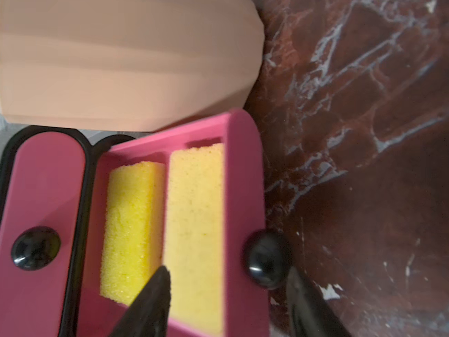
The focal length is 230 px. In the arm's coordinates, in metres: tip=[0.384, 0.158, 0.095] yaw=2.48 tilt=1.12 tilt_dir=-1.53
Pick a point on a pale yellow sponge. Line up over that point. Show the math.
Pale yellow sponge: pixel (194, 239)
Going straight down, the gripper lands at: (282, 267)
Gap right in the image ≈ -0.054 m
Gap up in the image ≈ 0.010 m
Image right, in the arm's axes = (cos(yaw), sin(yaw)) = (cos(2.48), sin(2.48)) = (-0.789, 0.614)
Image up, in the arm's axes = (-sin(yaw), cos(yaw)) = (-0.614, -0.789)
Move = gap right × image right + gap up × image up = -0.054 × (-0.789, 0.614) + 0.010 × (-0.614, -0.789) = (0.036, -0.041) m
Target = tip + move = (0.384, 0.158) + (0.036, -0.041) = (0.420, 0.117) m
Distance to move = √(0.036² + (-0.041)²) = 0.055 m
Lined up to begin with (within 0.02 m)? 0.055 ≥ 0.02, so no
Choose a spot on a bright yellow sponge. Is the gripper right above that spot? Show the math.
Bright yellow sponge: pixel (131, 228)
Going straight down, the gripper lands at: (282, 267)
Gap right in the image ≈ -0.124 m
Gap up in the image ≈ 0.014 m
Image right, in the arm's axes = (cos(yaw), sin(yaw)) = (cos(2.48), sin(2.48)) = (-0.789, 0.614)
Image up, in the arm's axes = (-sin(yaw), cos(yaw)) = (-0.614, -0.789)
Move = gap right × image right + gap up × image up = -0.124 × (-0.789, 0.614) + 0.014 × (-0.614, -0.789) = (0.089, -0.087) m
Target = tip + move = (0.384, 0.158) + (0.089, -0.087) = (0.473, 0.071) m
Distance to move = √(0.089² + (-0.087)²) = 0.124 m
Lined up (within 0.02 m)? 0.124 ≥ 0.02, so no
